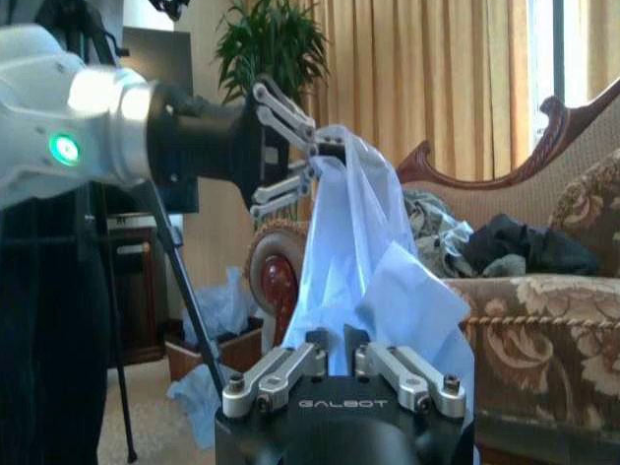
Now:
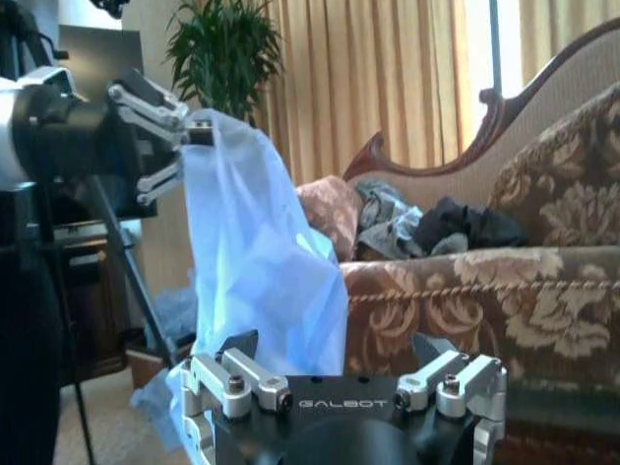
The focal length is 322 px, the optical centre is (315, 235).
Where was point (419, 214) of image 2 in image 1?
[470, 230]
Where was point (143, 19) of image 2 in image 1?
[193, 20]
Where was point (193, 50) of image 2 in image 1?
[240, 51]
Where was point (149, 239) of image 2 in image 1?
[189, 234]
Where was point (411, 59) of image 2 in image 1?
[462, 65]
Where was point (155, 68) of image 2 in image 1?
[202, 68]
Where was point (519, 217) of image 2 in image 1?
[587, 241]
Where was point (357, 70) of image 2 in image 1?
[403, 75]
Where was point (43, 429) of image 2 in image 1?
[91, 416]
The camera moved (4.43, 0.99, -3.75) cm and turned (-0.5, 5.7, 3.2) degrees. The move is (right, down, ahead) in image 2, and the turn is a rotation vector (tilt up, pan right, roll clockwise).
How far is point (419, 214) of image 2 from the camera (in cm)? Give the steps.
Match in image 1: (470, 230)
Lens distortion: small
Without the rotation = (470, 230) rotated by (0.5, -5.7, -3.2) degrees = (432, 220)
Parallax in x = 432 − 419 = 13 px
Pixels from centre = 432 − 315 = 117 px
Depth = (focal length × move right − pixels from centre × move ahead) / parallax = (322 × 4.43 − 117 × (-3.75)) / 13 = (1426.46 − (-438.75)) / 13 = 1865.21 / 13 = 143.5 cm
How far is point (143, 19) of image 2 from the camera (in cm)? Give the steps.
Match in image 1: (193, 20)
Lens distortion: small, but non-square pixels can throw off triangulation
Depth ≈ 247.9 cm
